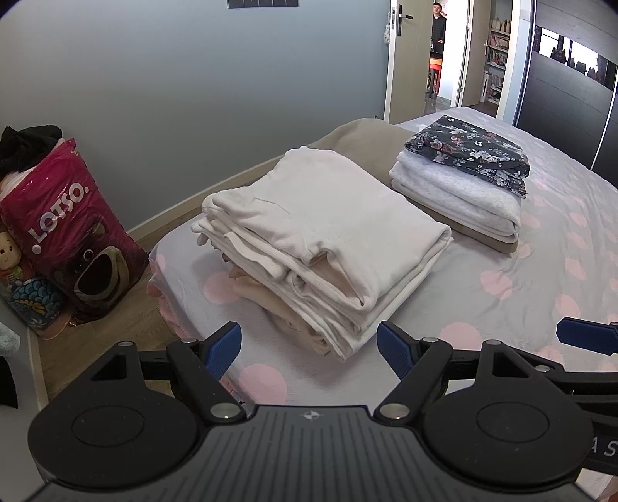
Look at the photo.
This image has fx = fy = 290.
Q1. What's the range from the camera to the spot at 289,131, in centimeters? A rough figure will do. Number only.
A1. 160

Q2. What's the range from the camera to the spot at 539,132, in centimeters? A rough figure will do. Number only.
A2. 170

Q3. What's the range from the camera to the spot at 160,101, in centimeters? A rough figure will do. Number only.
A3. 100

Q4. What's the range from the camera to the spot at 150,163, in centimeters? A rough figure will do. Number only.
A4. 113

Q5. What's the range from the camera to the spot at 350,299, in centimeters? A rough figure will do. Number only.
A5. 27

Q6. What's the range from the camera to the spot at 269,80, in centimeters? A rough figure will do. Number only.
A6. 130

